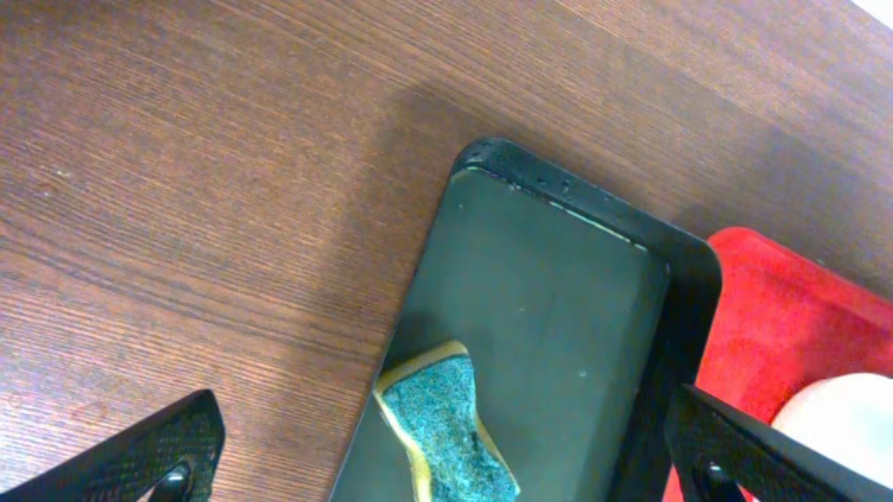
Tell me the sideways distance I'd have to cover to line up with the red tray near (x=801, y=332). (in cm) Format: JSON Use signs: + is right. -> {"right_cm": 28}
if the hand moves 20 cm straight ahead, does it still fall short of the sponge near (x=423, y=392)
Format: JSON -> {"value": false}
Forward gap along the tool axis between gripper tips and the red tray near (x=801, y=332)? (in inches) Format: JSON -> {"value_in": 9}
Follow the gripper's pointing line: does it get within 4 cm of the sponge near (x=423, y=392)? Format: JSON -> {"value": false}
